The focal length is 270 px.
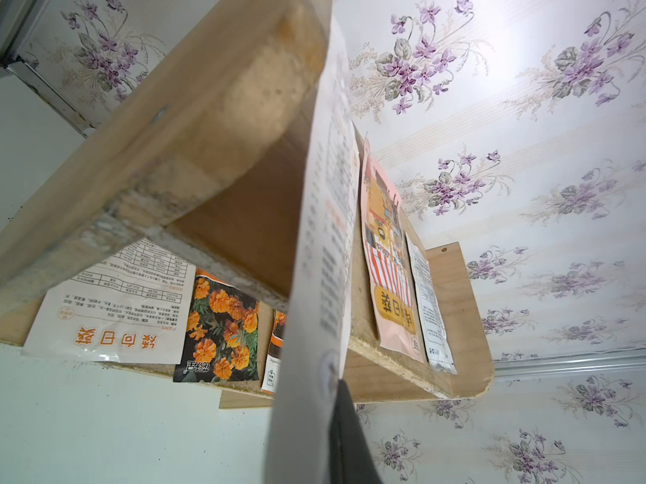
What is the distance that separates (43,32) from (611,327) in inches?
49.67

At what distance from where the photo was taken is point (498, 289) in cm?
64.9

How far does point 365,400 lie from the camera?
384mm

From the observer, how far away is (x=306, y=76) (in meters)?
0.064

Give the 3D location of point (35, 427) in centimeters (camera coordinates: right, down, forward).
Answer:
(-33.8, 20.5, 33.0)

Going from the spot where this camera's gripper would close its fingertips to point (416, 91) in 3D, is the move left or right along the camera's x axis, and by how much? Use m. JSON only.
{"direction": "right", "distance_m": 0.132}

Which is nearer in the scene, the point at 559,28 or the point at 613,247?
the point at 559,28

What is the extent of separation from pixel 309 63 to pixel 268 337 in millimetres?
375

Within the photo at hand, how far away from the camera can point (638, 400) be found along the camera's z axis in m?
0.670

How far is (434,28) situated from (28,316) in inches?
18.73

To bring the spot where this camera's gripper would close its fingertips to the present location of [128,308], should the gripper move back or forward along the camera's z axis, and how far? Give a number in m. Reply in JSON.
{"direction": "forward", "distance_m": 0.154}

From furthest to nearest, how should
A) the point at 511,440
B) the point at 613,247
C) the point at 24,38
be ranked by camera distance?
1. the point at 511,440
2. the point at 613,247
3. the point at 24,38

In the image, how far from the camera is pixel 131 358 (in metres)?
0.239

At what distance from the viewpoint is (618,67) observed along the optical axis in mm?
338

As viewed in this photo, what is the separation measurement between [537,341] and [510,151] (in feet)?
1.963

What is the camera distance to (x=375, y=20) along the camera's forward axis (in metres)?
0.331

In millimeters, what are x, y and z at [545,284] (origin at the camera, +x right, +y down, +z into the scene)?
(512, 91, 612)

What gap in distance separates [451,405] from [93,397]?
0.935 meters

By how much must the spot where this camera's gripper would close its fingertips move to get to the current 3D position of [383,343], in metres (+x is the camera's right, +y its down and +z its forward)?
(0.038, 0.013, 0.084)

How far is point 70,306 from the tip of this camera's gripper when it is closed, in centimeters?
23.2

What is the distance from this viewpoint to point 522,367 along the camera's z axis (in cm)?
81.3

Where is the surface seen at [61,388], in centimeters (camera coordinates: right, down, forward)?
(-33.4, 17.6, 35.7)

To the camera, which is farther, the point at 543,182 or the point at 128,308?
the point at 543,182

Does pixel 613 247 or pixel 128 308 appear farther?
pixel 613 247

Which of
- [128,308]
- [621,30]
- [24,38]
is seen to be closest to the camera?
[128,308]

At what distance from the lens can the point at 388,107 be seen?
15.96 inches

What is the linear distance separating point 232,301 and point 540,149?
51.1cm
